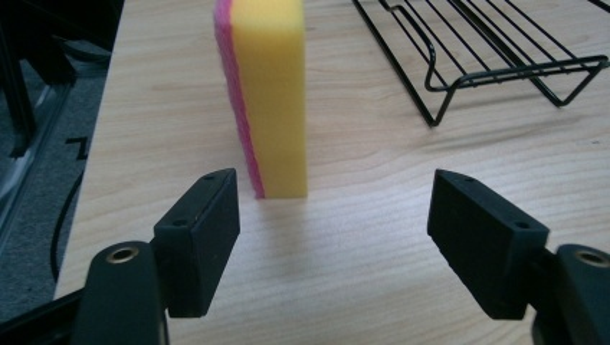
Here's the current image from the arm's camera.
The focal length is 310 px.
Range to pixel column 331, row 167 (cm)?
~20.1 cm
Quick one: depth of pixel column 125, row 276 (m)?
~0.057 m
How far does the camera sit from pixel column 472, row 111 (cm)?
~23.3 cm
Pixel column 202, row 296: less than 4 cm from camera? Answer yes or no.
No
